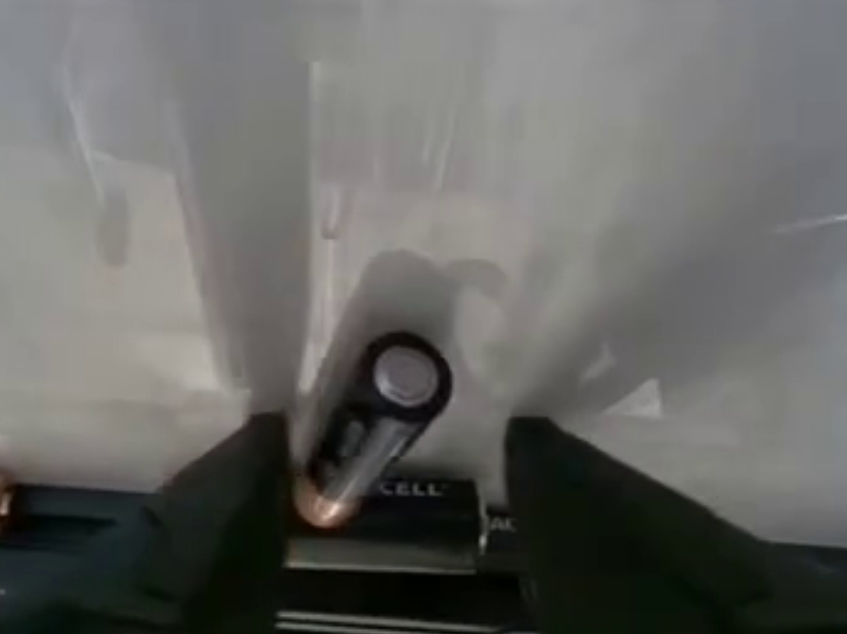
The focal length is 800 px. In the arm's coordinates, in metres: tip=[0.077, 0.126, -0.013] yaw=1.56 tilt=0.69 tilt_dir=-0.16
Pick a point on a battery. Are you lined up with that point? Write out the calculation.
Battery: at (371, 430)
Where the gripper would land, going straight down: (402, 455)
Offset right in the picture ≈ -0.005 m
Offset up in the picture ≈ 0.025 m
Picture right, in the arm's axes = (cos(yaw), sin(yaw)) = (cos(1.56), sin(1.56)) = (0.011, 1.000)
Picture up, in the arm's axes = (-sin(yaw), cos(yaw)) = (-1.000, 0.011)
Move = offset right · picture right + offset up · picture up = -0.005 · (0.011, 1.000) + 0.025 · (-1.000, 0.011) = (-0.025, -0.005) m
New position = tip + move = (0.077, 0.126) + (-0.025, -0.005) = (0.052, 0.121) m
Length of the move = √((-0.025)² + (-0.005)²) = 0.025 m
Lined up (within 0.02 m)? 0.025 ≥ 0.02, so no
